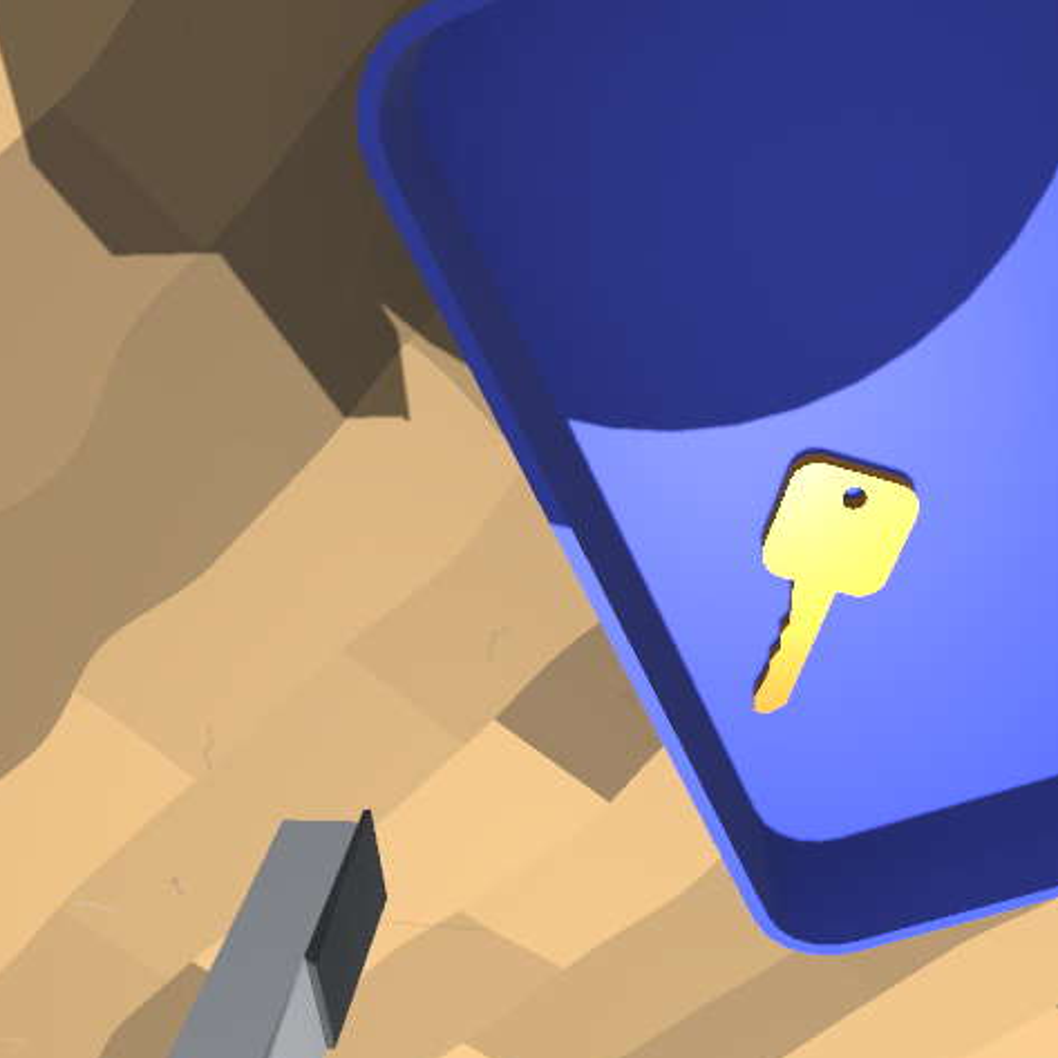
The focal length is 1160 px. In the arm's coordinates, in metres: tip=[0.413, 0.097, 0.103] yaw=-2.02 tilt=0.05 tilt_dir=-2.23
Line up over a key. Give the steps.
Key: pixel (828, 553)
Going straight down, the gripper lands at: (771, 538)
Gap right in the image ≈ 0.009 m
Gap up in the image ≈ -0.002 m
Image right, in the arm's axes = (cos(yaw), sin(yaw)) = (cos(-2.02), sin(-2.02)) = (-0.434, -0.901)
Image up, in the arm's axes = (-sin(yaw), cos(yaw)) = (0.901, -0.434)
Move = gap right × image right + gap up × image up = 0.009 × (-0.434, -0.901) + (-0.002) × (0.901, -0.434) = (-0.006, -0.007) m
Target = tip + move = (0.413, 0.097) + (-0.006, -0.007) = (0.407, 0.090) m
Distance to move = √((-0.006)² + (-0.007)²) = 0.009 m
Lined up before the move (within 0.02 m)? 0.009 < 0.02, so yes
